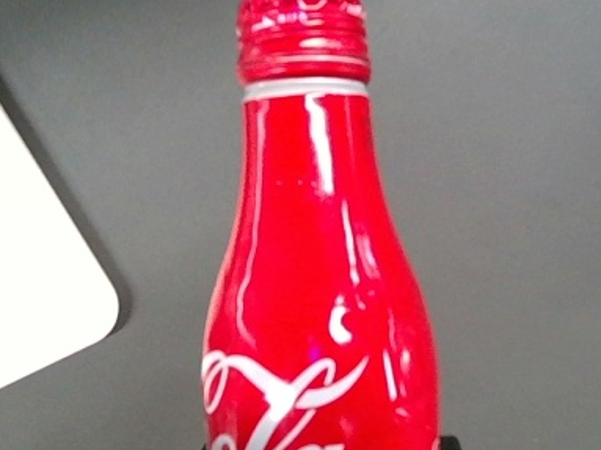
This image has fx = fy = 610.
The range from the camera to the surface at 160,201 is 49.3 cm.
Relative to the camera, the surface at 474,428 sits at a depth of 53.9 cm.
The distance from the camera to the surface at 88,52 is 47.1 cm.
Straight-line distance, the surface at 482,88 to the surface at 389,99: 7.6 cm.
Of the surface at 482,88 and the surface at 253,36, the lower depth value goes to the surface at 253,36.
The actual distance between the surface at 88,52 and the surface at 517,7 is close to 32.9 cm.
